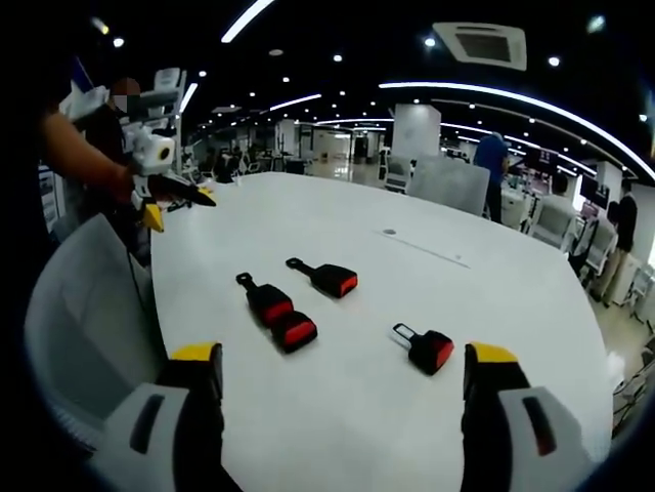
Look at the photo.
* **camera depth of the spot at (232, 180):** 139 cm.
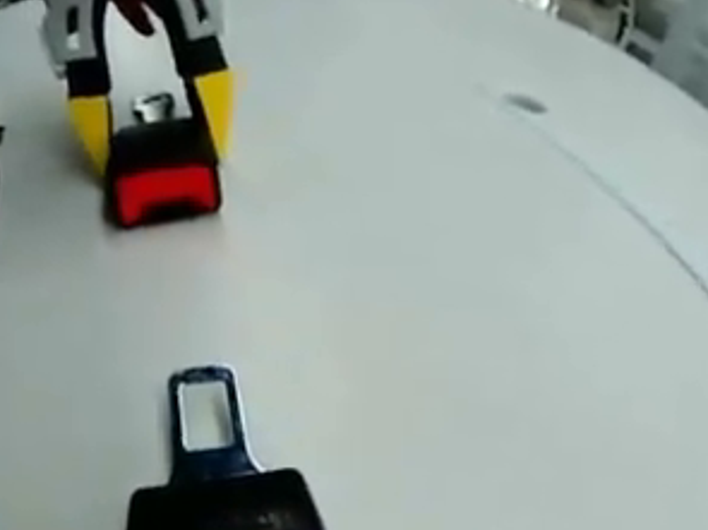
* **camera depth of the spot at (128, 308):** 18 cm.
